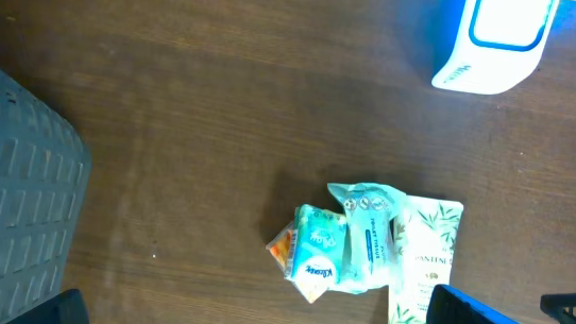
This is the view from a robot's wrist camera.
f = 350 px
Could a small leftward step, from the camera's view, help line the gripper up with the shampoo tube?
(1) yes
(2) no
(2) no
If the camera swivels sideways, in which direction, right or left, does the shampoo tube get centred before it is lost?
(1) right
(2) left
(1) right
